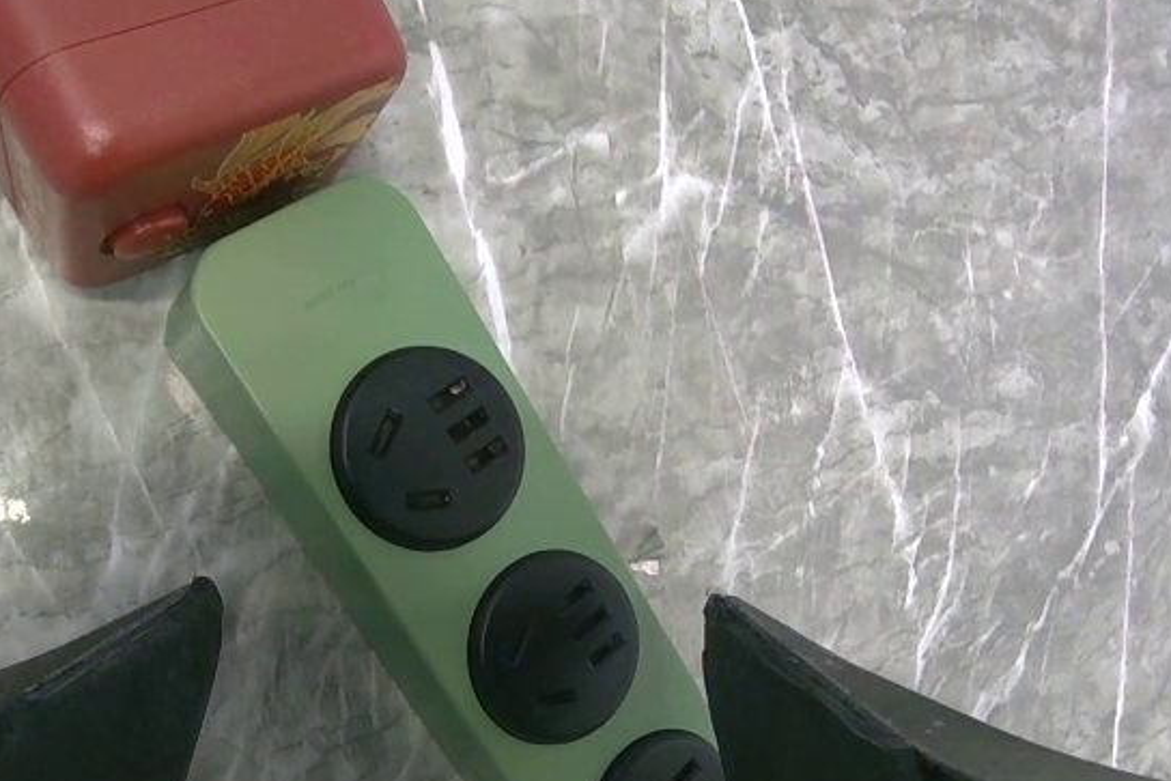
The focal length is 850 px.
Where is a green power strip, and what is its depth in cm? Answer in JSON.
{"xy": [339, 282], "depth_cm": 14.5}
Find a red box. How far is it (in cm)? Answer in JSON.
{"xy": [143, 121], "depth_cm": 10.7}
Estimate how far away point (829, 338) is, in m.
0.238
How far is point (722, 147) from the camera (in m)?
0.224
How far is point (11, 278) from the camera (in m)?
0.149
